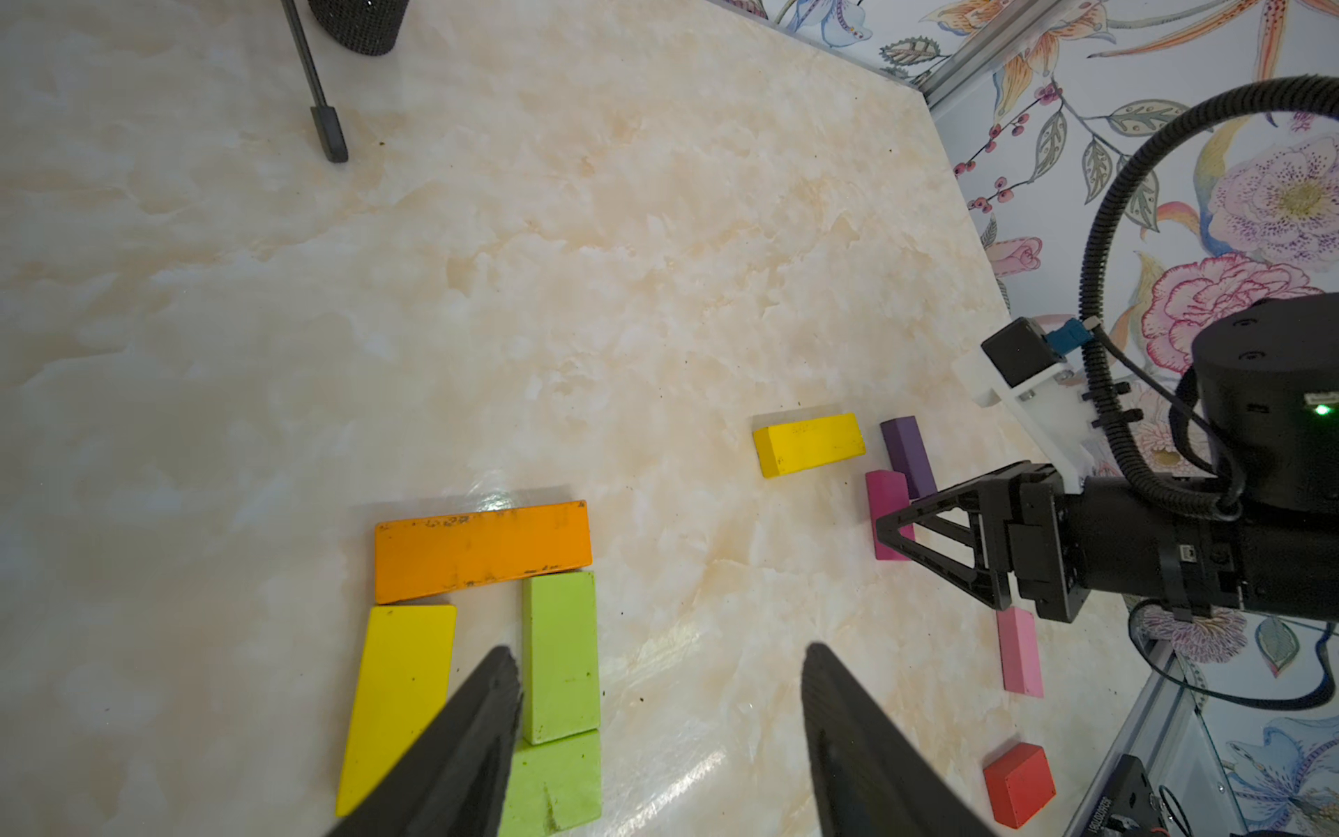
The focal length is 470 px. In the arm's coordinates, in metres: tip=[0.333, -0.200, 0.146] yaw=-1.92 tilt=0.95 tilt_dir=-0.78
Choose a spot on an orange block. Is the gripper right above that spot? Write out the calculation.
Orange block: pixel (448, 553)
Going straight down, the gripper lands at: (507, 633)
Offset right in the image ≈ -0.030 m
Offset up in the image ≈ 0.030 m
Image right, in the arm's axes = (cos(yaw), sin(yaw)) = (cos(-1.92), sin(-1.92)) = (-0.342, -0.940)
Image up, in the arm's axes = (-sin(yaw), cos(yaw)) = (0.940, -0.342)
Move = offset right × image right + offset up × image up = -0.030 × (-0.342, -0.940) + 0.030 × (0.940, -0.342) = (0.038, 0.018) m
New position = tip + move = (0.333, -0.200) + (0.038, 0.018) = (0.371, -0.182) m
Distance to move = √(0.038² + 0.018²) = 0.042 m
Lined up (within 0.02 m)? 0.042 ≥ 0.02, so no
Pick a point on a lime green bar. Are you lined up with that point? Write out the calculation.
Lime green bar: pixel (560, 672)
Going straight down, the gripper lands at: (507, 633)
Offset right in the image ≈ 0.020 m
Offset up in the image ≈ -0.014 m
Image right, in the arm's axes = (cos(yaw), sin(yaw)) = (cos(-1.92), sin(-1.92)) = (-0.342, -0.940)
Image up, in the arm's axes = (-sin(yaw), cos(yaw)) = (0.940, -0.342)
Move = offset right × image right + offset up × image up = 0.020 × (-0.342, -0.940) + (-0.014) × (0.940, -0.342) = (-0.020, -0.014) m
New position = tip + move = (0.333, -0.200) + (-0.020, -0.014) = (0.313, -0.214) m
Distance to move = √((-0.020)² + (-0.014)²) = 0.024 m
Lined up (within 0.02 m)? 0.024 ≥ 0.02, so no
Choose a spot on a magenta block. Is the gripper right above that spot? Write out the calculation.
Magenta block: pixel (1020, 658)
Going straight down, the gripper lands at: (507, 633)
Offset right in the image ≈ 0.398 m
Offset up in the image ≈ -0.030 m
Image right, in the arm's axes = (cos(yaw), sin(yaw)) = (cos(-1.92), sin(-1.92)) = (-0.342, -0.940)
Image up, in the arm's axes = (-sin(yaw), cos(yaw)) = (0.940, -0.342)
Move = offset right × image right + offset up × image up = 0.398 × (-0.342, -0.940) + (-0.030) × (0.940, -0.342) = (-0.164, -0.364) m
New position = tip + move = (0.333, -0.200) + (-0.164, -0.364) = (0.169, -0.564) m
Distance to move = √((-0.164)² + (-0.364)²) = 0.399 m
Lined up (within 0.02 m)? 0.399 ≥ 0.02, so no
